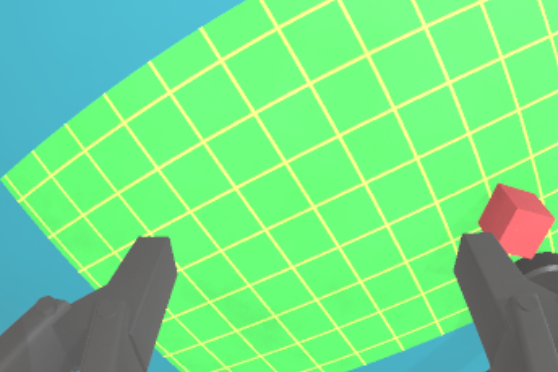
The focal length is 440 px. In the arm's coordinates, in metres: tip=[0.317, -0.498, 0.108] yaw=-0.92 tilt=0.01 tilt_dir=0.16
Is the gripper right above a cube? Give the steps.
Cube: pixel (516, 220)
Where the gripper would land: (306, 80)
Error right in the image ≈ 0.132 m
Error up in the image ≈ -0.077 m
Image right, in the arm's axes = (cos(yaw), sin(yaw)) = (cos(-0.92), sin(-0.92)) = (0.606, -0.796)
Image up, in the arm's axes = (-sin(yaw), cos(yaw)) = (0.796, 0.606)
Move = error right × image right + error up × image up = 0.132 × (0.606, -0.796) + (-0.077) × (0.796, 0.606) = (0.019, -0.152) m
Target = tip + move = (0.317, -0.498) + (0.019, -0.152) = (0.336, -0.650) m
Distance to move = √(0.019² + (-0.152)²) = 0.153 m
Lined up (within 0.02 m)? 0.153 ≥ 0.02, so no
